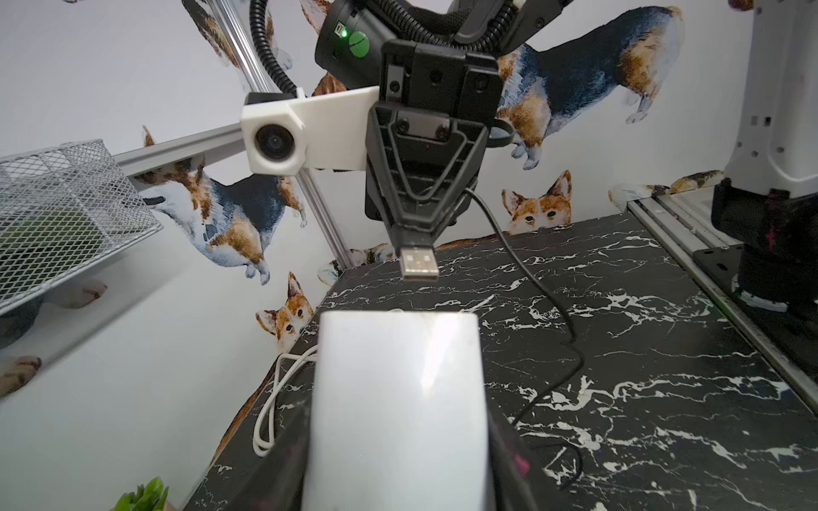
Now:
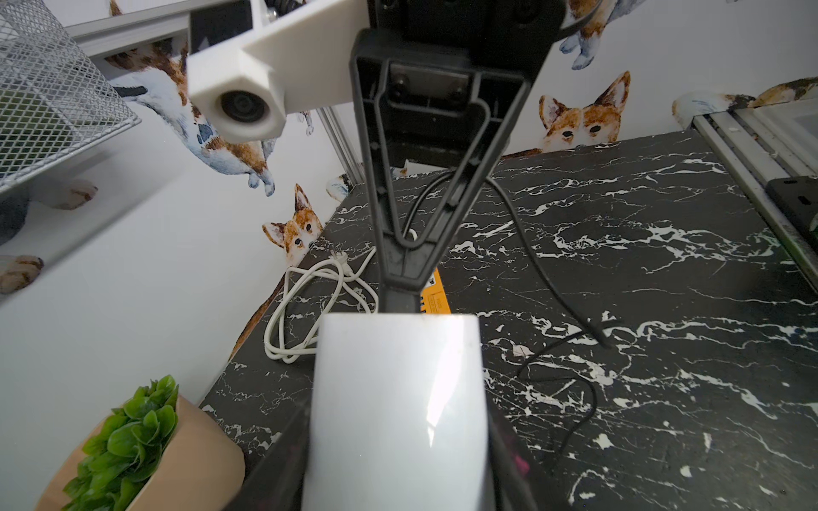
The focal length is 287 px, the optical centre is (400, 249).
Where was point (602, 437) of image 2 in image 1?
[599, 506]
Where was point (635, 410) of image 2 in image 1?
[624, 473]
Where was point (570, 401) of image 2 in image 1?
[564, 471]
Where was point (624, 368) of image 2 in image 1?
[608, 431]
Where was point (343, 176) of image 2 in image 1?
[333, 262]
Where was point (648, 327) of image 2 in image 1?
[622, 388]
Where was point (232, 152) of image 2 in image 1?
[233, 246]
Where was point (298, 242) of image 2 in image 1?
[289, 328]
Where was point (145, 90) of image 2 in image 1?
[163, 199]
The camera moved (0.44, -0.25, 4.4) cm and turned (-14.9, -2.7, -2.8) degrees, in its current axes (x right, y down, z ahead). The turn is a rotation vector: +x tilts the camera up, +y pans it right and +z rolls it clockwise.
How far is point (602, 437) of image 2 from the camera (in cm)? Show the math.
Match in image 1: (599, 506)
Lens distortion: small, but non-square pixels can throw off triangulation
Estimated depth ≈ 25.1 cm
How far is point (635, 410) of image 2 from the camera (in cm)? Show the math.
Match in image 1: (624, 473)
Lens distortion: small, but non-square pixels can throw off triangulation
Estimated depth ≈ 25.6 cm
